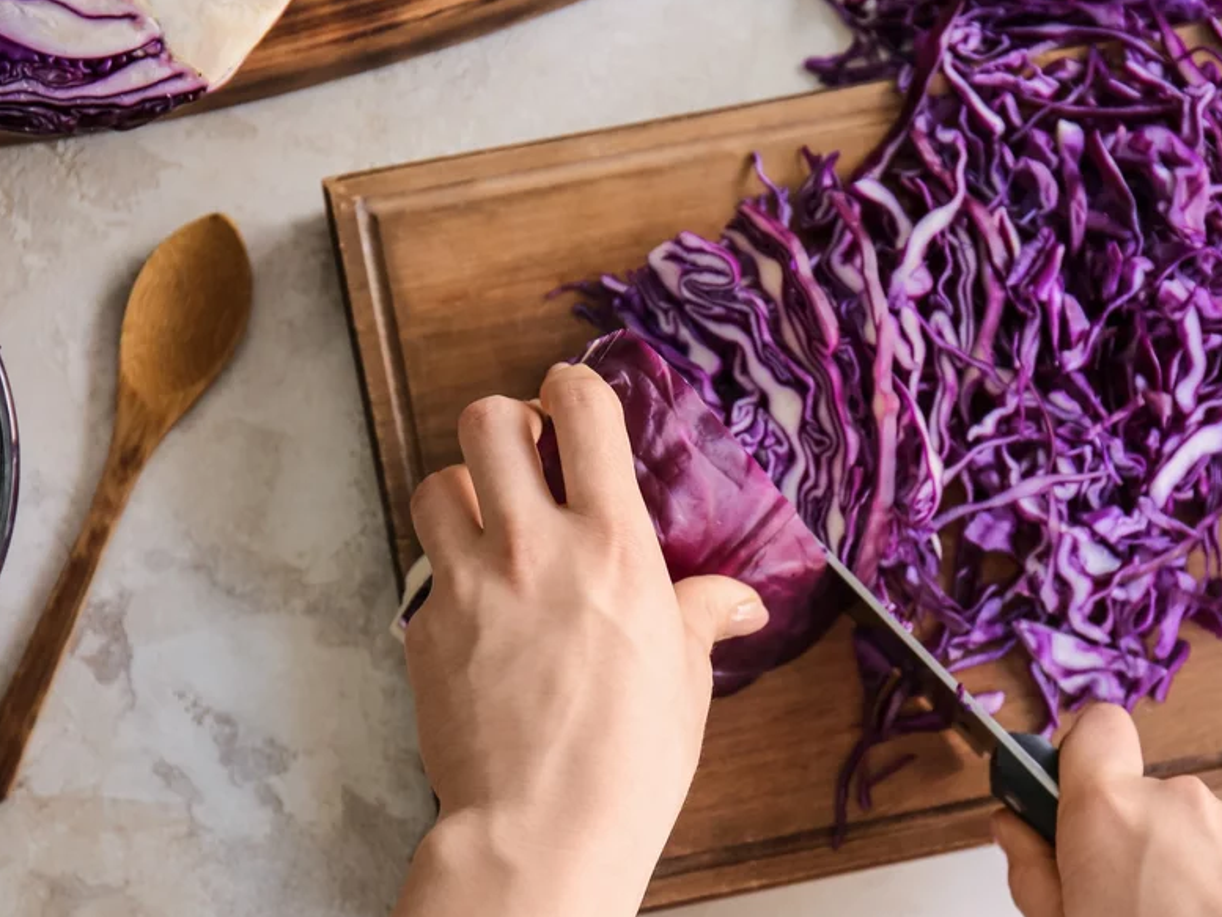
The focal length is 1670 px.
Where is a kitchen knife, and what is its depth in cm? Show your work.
Pixel: (969, 719)
Endpoints: (824, 552), (1054, 842)
Apparent size = sqrt((1054 - 824)^2 + (842 - 552)^2) = 370 px
Real size: about 11.4 cm
Depth = focal length * real size / apparent size = 1670 * 11.4 / 370 = 51.5 cm
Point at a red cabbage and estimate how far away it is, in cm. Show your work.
Pixel: (711, 508)
Endpoints: (601, 338), (806, 647)
Apparent size = sqrt((806 - 601)^2 + (647 - 338)^2) = 371 px
Real size: about 11.6 cm
Depth = focal length * real size / apparent size = 1670 * 11.6 / 371 = 52.2 cm
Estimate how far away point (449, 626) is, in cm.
46.6
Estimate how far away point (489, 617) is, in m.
0.459
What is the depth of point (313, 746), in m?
0.586
